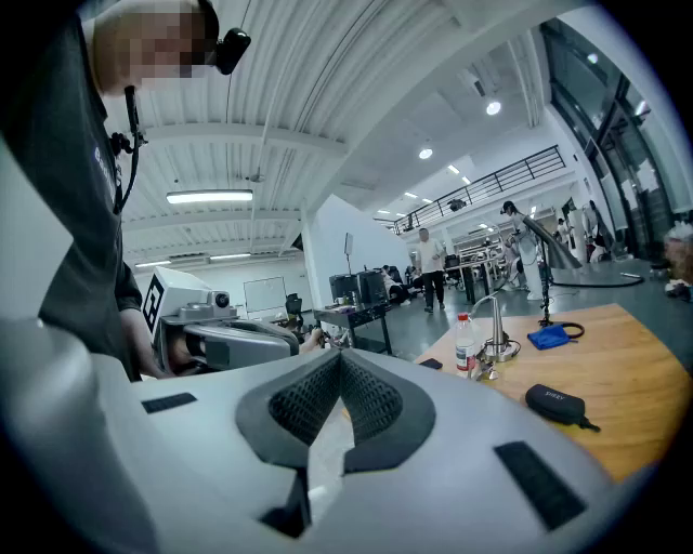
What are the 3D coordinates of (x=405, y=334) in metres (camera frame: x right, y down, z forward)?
(0.876, 0.887, 2.258)

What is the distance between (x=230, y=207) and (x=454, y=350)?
369.1 cm

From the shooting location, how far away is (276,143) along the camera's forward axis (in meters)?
1.408

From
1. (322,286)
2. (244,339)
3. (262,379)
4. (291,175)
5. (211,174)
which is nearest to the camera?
(262,379)

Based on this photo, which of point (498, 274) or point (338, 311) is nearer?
point (338, 311)

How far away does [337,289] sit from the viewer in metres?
3.229

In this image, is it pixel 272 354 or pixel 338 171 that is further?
pixel 338 171

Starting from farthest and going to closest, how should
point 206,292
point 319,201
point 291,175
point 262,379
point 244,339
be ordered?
point 319,201 > point 291,175 > point 206,292 > point 244,339 > point 262,379

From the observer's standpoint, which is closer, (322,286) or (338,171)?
(338,171)

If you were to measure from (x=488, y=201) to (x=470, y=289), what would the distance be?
352.0 cm

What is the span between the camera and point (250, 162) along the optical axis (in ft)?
5.550

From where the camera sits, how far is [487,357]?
1.546ft

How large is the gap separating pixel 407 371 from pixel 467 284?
3.488 metres

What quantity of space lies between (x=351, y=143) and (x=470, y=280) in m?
2.989

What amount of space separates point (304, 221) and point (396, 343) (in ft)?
9.333

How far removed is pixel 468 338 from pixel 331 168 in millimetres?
2437

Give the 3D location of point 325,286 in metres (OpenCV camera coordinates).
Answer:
(-0.428, 0.233, 3.338)

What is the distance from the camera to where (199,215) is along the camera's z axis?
240.4cm

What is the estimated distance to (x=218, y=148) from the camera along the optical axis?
1287 millimetres

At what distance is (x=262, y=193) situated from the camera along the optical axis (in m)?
2.419

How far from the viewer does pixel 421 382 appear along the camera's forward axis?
63 mm

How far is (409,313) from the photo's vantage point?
10.717 ft

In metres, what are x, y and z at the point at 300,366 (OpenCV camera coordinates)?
(-0.024, 0.049, 0.079)
